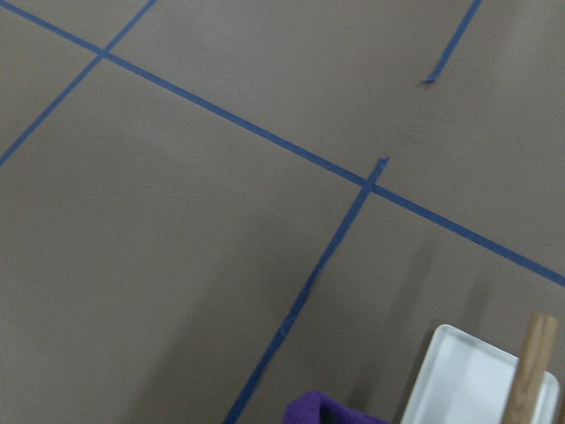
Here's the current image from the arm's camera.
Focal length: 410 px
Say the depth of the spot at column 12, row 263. Looking through the camera, the spot at column 12, row 263 is about 45.9 centimeters away.
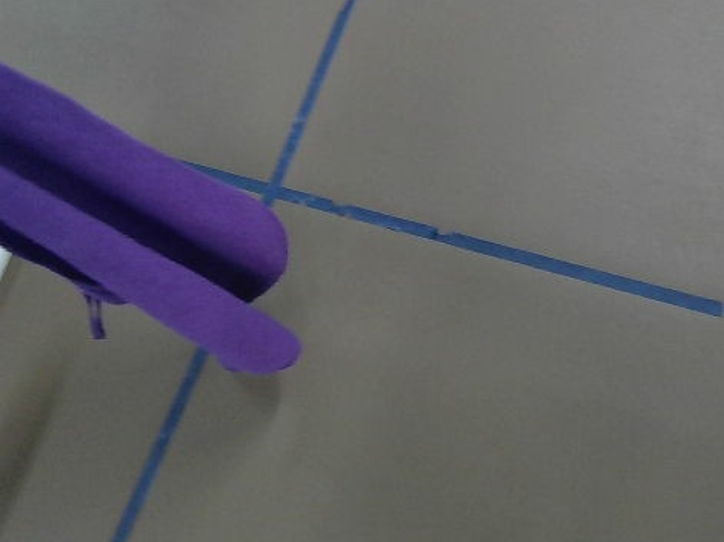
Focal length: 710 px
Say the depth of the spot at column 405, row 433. Looking through the camera, the spot at column 405, row 433 is about 46.1 centimeters away.
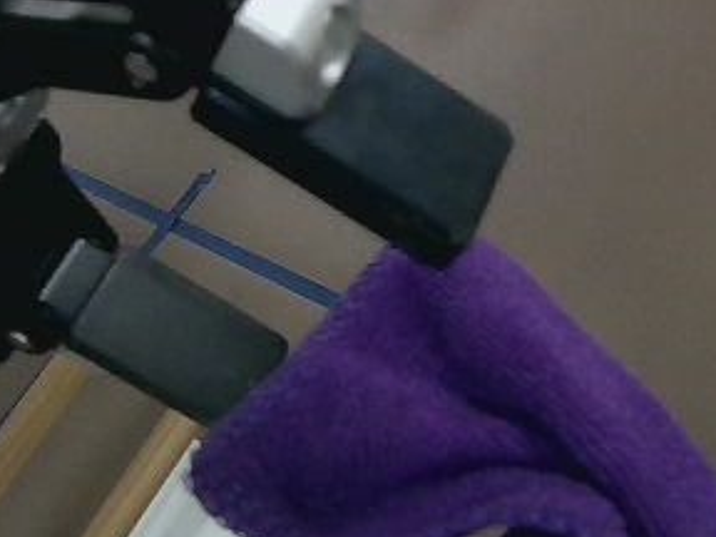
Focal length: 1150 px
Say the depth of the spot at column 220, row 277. Looking through the camera, the spot at column 220, row 277 is about 65.2 centimeters away.
